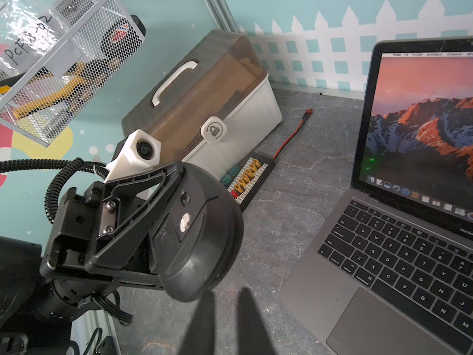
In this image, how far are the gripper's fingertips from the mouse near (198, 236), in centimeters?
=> 3.2 cm
